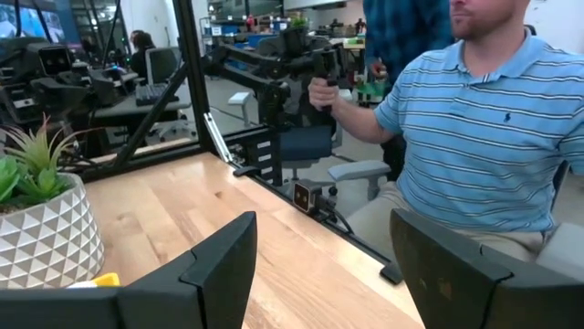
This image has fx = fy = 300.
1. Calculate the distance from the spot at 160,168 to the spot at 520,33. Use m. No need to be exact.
About 0.81 metres apart.
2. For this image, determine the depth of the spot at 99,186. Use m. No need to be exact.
Around 0.64 metres.
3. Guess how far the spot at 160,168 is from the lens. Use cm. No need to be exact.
I'd say 72 centimetres.
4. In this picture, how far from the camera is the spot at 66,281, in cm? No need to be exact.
About 35 centimetres from the camera.
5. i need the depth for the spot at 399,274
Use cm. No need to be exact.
35 centimetres.
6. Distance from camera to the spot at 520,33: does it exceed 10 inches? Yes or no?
yes
